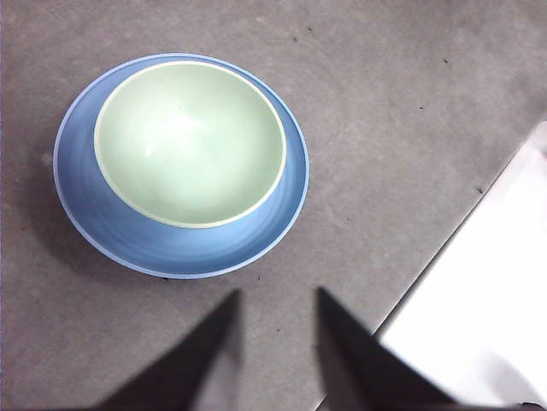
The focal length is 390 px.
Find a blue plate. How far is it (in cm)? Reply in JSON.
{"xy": [152, 247], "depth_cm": 29.0}
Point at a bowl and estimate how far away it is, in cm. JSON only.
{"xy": [191, 145], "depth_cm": 33.8}
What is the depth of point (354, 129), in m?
0.390
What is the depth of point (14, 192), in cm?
30.2
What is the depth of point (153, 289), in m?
0.300
